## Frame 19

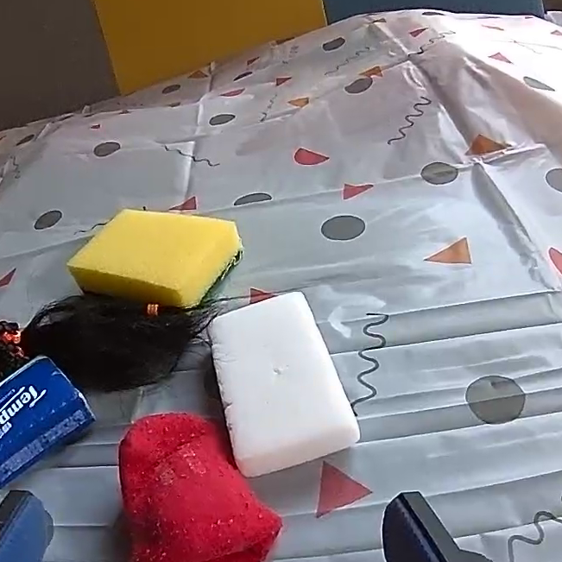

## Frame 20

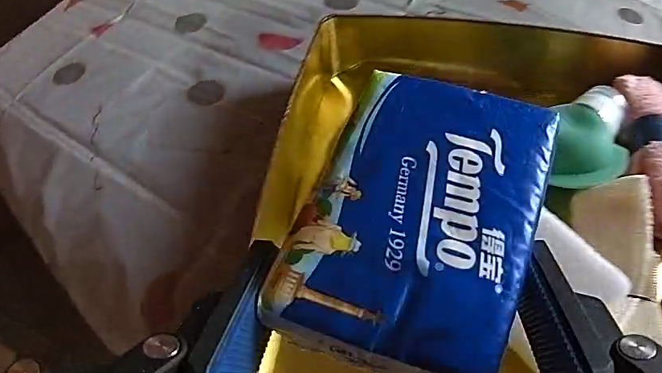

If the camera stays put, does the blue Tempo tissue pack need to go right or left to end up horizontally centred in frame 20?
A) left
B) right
A

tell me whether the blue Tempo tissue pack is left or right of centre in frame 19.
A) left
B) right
A

